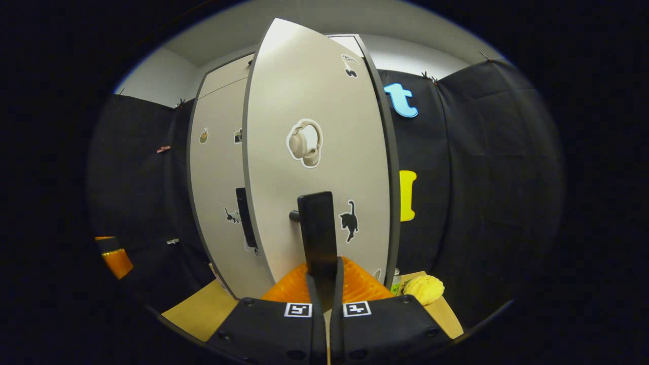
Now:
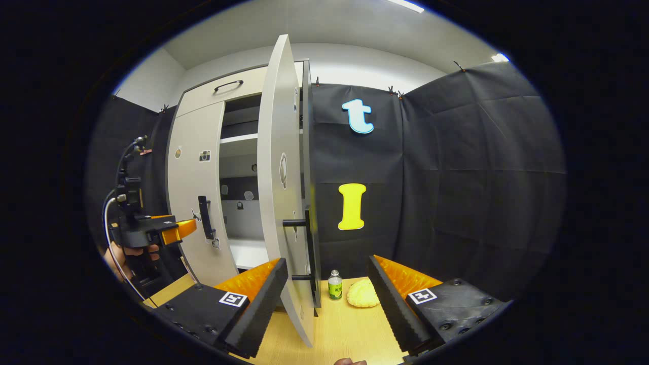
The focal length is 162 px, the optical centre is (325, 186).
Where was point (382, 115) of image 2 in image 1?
[422, 99]
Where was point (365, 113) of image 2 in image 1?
[407, 97]
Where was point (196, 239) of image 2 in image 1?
[233, 245]
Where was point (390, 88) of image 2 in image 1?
[424, 74]
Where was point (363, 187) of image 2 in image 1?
[413, 175]
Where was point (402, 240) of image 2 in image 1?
[450, 231]
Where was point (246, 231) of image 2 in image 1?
hidden
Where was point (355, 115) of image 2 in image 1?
[398, 99]
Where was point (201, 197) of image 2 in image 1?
[239, 190]
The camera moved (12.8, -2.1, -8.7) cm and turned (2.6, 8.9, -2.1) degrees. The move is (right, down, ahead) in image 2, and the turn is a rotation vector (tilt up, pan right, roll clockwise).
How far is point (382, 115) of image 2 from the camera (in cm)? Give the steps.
Match in image 1: (422, 99)
Lens distortion: too large to triangulate
Depth ≈ 93.7 cm
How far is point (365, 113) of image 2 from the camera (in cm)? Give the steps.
Match in image 1: (407, 97)
Lens distortion: too large to triangulate
Depth ≈ 91.7 cm
